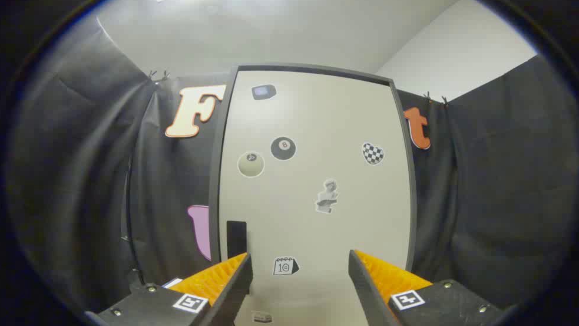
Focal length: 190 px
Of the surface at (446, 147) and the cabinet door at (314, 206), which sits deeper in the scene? the surface at (446, 147)
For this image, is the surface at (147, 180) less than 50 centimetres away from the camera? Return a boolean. false
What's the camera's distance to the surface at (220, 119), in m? 0.322 metres
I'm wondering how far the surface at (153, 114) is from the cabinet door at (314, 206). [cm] 99.0 centimetres
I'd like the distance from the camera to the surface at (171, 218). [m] 0.672 metres
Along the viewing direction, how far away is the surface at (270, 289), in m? 0.247 metres
